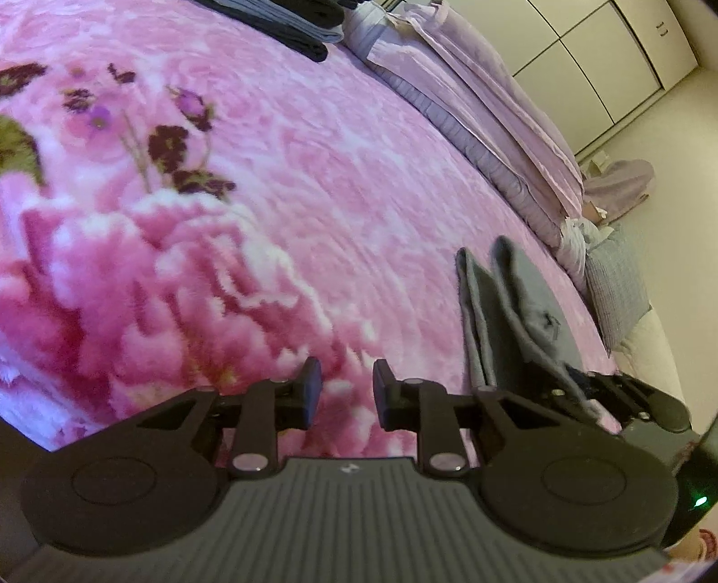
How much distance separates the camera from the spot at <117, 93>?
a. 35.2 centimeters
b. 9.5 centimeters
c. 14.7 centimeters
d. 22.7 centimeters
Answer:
c
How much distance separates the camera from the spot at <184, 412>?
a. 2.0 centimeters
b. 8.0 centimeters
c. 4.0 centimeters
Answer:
b
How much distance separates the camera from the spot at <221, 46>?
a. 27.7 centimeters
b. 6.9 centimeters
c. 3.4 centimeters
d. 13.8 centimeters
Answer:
a
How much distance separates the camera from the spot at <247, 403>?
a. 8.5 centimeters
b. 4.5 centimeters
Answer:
a
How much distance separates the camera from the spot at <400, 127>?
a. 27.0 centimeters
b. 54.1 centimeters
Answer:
b
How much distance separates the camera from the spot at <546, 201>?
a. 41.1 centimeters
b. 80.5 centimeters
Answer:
b
